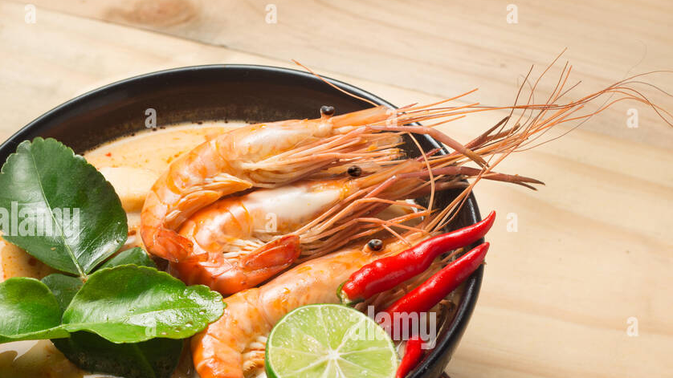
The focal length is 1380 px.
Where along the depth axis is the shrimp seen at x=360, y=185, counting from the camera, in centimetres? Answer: Approx. 50.6 cm.
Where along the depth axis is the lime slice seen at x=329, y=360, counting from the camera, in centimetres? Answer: Approx. 44.5 cm.
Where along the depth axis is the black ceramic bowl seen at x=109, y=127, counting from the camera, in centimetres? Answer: Approx. 51.0 cm.
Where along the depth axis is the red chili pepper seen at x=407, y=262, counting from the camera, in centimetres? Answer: Approx. 46.6 cm.
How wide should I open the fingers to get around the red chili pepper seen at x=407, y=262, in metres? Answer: Approx. 0.009 m.
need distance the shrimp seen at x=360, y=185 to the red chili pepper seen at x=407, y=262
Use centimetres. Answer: Approx. 5.3 cm.
